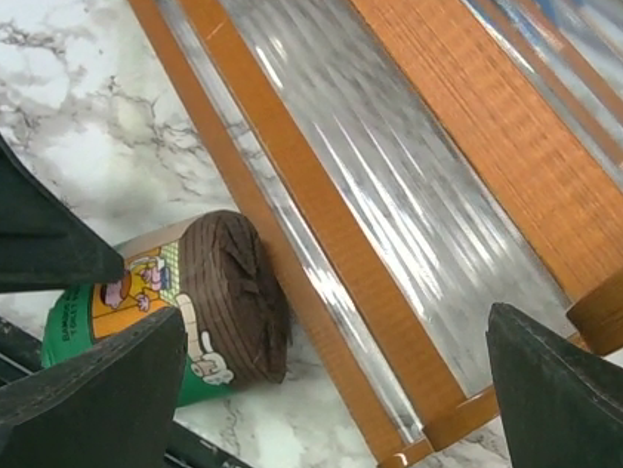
**Question:** camera-to-surface at (345,55) minus camera-to-surface at (472,316), in inches? A rough figure will do.
**Answer:** 4 inches

**Question:** Which is closer to where the photo was taken from, the surface at (330,39) or the surface at (469,462)?
[A] the surface at (330,39) [B] the surface at (469,462)
**Answer:** [B]

**Question:** How much distance separates the camera from the surface at (349,59)?
[A] 19 inches [B] 32 inches
**Answer:** [A]

**Question:** Report the depth value at the surface at (89,138).
[A] 20 inches [B] 11 inches [C] 6 inches
**Answer:** [A]

**Question:** depth of the surface at (2,25)
[A] 38 inches [B] 23 inches
**Answer:** [B]

